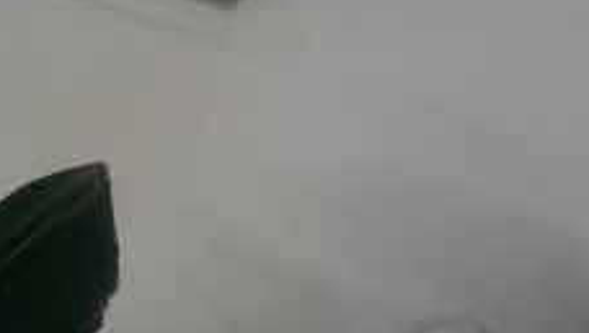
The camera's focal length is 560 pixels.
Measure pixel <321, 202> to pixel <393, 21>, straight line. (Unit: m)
0.094 m

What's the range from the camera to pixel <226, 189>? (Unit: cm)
19.9 cm

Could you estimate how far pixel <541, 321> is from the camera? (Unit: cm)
14.8 cm

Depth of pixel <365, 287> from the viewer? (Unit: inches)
6.5 in

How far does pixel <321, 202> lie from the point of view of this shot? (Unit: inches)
7.4 in

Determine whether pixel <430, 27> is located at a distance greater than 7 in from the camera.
yes

